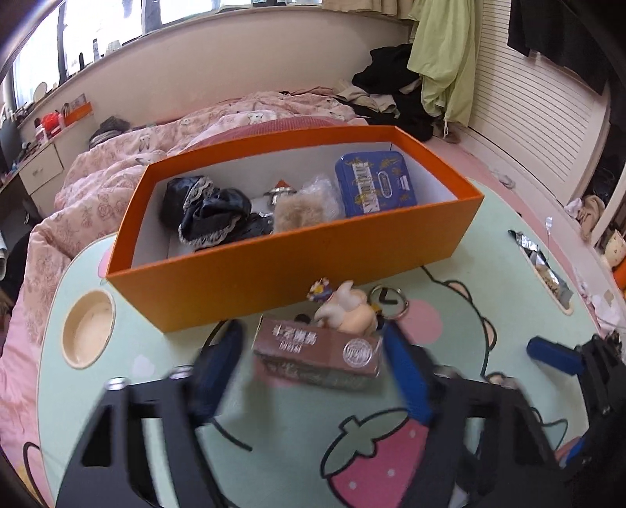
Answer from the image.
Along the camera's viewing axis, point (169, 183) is 6.7 in out.
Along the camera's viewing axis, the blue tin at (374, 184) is 7.3 in out.
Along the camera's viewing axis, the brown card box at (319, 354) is 3.7 in out.
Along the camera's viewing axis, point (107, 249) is 7.6 in out.
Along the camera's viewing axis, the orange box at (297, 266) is 4.9 in out.
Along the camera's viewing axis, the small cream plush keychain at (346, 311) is 4.4 in out.
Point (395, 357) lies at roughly 3.6 in from the camera.
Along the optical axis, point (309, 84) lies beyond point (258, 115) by 19.0 in.
